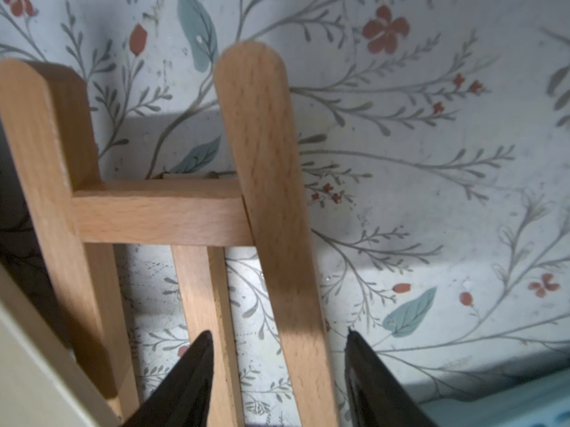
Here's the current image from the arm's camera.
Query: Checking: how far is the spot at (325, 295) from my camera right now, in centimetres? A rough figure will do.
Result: 12cm
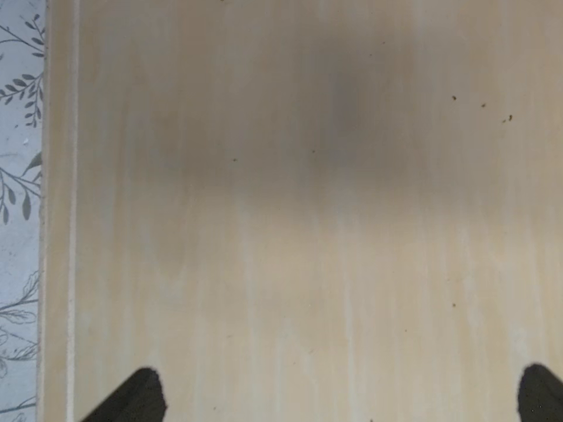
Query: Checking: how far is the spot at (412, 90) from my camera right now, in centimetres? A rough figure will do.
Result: 17cm
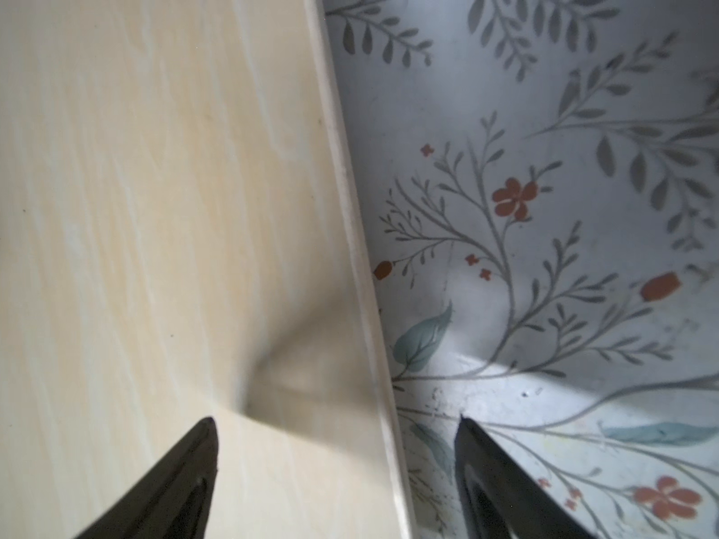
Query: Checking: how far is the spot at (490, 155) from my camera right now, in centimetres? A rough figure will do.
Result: 10cm
